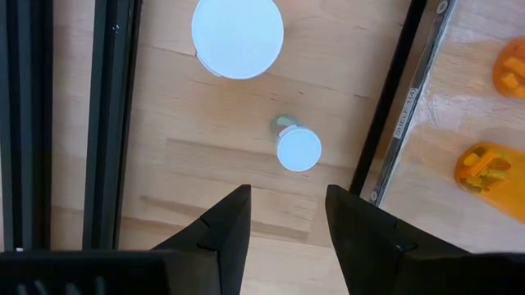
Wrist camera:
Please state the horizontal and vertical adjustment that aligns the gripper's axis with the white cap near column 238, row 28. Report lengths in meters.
0.023 m to the left / 0.067 m up
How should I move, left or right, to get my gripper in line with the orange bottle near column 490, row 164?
right
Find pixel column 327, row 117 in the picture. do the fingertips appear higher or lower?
lower
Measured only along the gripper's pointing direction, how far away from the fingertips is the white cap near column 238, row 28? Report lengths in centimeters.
4.4 cm
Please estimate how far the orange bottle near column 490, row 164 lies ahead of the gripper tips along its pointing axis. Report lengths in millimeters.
66 mm
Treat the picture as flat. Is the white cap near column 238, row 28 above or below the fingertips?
above
